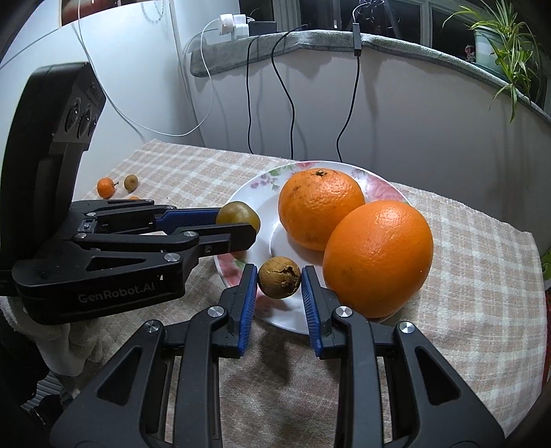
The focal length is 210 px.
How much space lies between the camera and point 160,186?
28.4cm

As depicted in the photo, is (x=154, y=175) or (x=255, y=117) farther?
(x=255, y=117)

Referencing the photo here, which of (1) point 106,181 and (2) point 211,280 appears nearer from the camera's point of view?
(2) point 211,280

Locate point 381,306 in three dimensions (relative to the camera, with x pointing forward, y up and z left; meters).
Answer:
(0.090, -0.044, -0.052)

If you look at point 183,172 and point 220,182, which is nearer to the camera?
point 220,182

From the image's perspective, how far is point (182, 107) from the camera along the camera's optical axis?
1.627 feet

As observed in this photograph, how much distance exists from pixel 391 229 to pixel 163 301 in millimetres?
109

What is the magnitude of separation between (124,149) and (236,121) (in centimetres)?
29.2

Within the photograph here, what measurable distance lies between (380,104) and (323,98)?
0.115 metres

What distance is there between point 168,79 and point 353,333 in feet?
2.024

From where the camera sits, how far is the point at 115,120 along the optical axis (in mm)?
332

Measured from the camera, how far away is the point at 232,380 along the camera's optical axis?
4.33 inches

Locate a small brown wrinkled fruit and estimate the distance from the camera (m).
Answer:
(280, 276), 0.112 m

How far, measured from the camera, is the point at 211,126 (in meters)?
0.548

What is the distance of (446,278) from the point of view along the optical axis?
0.145 m

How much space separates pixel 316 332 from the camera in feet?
0.235

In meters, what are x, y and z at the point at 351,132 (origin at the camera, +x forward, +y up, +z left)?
(0.394, 0.175, -0.152)

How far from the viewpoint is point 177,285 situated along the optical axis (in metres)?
0.075
